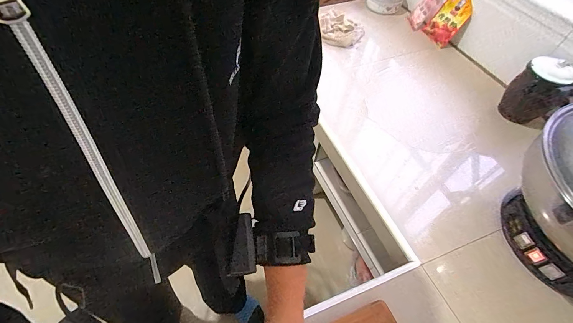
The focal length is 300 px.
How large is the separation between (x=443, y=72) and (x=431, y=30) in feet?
0.47

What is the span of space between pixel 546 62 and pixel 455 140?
439 mm

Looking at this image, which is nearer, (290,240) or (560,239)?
(290,240)

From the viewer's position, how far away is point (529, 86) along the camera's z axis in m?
0.74

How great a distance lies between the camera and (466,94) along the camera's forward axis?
0.97 m

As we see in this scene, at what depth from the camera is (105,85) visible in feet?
0.98

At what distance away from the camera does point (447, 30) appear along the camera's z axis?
0.95 meters

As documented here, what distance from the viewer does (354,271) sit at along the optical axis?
124.5cm

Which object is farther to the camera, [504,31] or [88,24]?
[504,31]

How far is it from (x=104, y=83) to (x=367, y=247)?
0.93 meters

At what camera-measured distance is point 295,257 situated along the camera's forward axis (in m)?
0.33

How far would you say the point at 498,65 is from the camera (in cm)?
83.8

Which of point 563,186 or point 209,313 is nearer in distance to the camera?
point 563,186

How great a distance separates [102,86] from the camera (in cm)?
29.8

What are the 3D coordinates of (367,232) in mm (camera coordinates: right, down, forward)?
(266, 238, 1021)

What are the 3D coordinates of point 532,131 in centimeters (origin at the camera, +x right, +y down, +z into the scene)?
(60.8, -7.5, 77.9)

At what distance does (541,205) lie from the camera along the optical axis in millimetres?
529

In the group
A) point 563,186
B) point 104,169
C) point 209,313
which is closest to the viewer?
point 104,169

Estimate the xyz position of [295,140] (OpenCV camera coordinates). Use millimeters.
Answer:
(9, -24, 344)

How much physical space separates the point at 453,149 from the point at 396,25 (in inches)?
19.68

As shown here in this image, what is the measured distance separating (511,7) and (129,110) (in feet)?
2.94

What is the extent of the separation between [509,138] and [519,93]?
14.0 cm

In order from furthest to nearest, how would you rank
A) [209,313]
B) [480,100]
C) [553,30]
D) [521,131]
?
[209,313] > [480,100] > [521,131] > [553,30]
